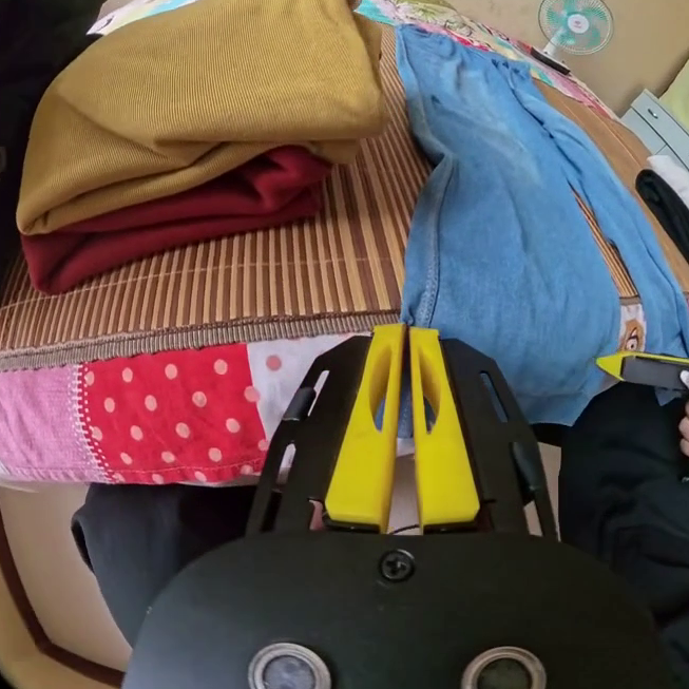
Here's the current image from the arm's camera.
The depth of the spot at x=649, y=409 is 30.3 cm.
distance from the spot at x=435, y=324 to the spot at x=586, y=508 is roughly 44.8 cm
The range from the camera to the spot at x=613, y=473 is 31.9 cm.
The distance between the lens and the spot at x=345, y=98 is 14.5 cm.
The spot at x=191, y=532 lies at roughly 19.0 cm from the camera.
